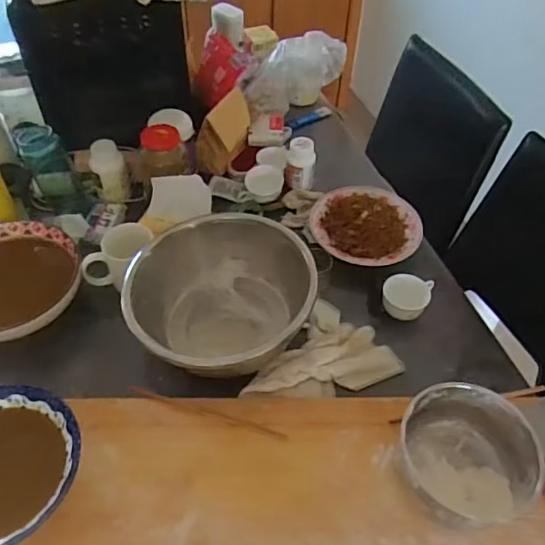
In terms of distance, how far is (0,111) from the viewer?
3.516 ft

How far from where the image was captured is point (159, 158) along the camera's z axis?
87.8cm

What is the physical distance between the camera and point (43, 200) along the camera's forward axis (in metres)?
0.972

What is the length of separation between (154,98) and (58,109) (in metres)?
0.169

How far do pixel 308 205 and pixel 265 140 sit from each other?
19.9cm

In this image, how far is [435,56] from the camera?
1068 mm

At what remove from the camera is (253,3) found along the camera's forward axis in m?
2.004

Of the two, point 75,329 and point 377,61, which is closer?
point 75,329

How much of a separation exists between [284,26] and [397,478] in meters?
1.887

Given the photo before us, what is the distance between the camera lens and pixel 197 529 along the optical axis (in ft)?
1.995

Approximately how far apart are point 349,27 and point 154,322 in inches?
71.34

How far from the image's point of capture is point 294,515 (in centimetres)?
61.9

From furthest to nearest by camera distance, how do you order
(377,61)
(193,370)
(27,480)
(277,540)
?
(377,61) → (27,480) → (193,370) → (277,540)

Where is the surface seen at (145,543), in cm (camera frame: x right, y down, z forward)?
(-14.3, 30.5, 59.8)

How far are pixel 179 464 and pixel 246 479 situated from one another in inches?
3.30

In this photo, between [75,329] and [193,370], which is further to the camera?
[75,329]

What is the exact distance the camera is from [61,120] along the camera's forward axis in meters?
0.954

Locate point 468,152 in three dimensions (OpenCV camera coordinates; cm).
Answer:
(38.2, -23.4, 104.0)

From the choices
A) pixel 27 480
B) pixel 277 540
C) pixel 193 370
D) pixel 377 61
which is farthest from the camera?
pixel 377 61

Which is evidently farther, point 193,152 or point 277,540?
point 193,152

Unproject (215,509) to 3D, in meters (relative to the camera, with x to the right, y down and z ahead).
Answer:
(-0.066, 0.275, 0.620)

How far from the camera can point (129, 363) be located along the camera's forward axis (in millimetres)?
887

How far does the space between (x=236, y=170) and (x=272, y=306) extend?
35.0 centimetres
